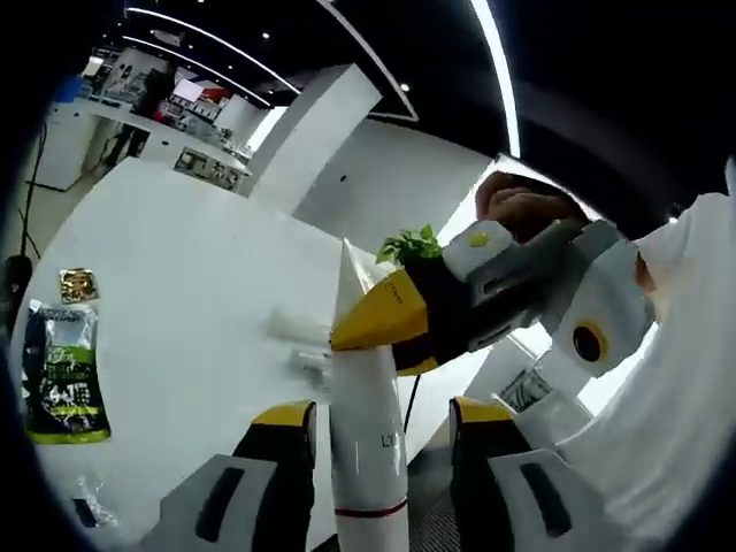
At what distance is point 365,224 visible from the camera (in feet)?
10.10

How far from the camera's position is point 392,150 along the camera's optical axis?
10.035 ft

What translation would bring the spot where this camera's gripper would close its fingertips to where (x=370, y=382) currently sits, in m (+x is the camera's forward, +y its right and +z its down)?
(-0.019, -0.001, -0.009)

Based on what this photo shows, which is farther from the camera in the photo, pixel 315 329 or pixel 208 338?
pixel 315 329

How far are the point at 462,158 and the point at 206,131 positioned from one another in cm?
412.7

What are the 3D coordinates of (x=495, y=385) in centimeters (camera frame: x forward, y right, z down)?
(210.8, 115.4, 94.6)

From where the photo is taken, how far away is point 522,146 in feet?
7.20

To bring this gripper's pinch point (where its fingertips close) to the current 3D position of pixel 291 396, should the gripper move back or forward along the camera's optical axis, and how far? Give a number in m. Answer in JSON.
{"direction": "forward", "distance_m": 0.141}

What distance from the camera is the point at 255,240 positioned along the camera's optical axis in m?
0.62

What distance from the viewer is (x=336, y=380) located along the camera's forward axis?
11.1cm

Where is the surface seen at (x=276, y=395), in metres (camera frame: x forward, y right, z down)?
(0.251, -0.122, 0.123)

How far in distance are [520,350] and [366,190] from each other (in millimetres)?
2724

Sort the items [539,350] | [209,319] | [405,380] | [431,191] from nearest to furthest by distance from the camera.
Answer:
[209,319] < [405,380] < [539,350] < [431,191]

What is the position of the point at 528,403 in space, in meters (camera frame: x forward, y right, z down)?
(1.754, 1.364, 1.025)

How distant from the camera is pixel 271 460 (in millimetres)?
63

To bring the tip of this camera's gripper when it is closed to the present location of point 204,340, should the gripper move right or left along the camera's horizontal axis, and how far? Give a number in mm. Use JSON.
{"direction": "left", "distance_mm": 213}

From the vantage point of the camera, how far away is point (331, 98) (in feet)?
6.79

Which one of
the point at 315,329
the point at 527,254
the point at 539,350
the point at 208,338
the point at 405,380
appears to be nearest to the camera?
the point at 527,254

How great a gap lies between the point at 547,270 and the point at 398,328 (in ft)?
0.28

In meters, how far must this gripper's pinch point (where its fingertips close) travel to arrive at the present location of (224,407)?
0.18

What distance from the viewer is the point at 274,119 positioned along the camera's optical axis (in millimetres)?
3986

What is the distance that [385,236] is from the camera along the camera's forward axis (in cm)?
295.7

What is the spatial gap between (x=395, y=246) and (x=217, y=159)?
1.94m

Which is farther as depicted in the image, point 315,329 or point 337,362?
point 315,329

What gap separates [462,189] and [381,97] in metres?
1.62

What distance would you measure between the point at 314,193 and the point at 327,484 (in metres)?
3.86

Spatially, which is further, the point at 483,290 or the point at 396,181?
the point at 396,181
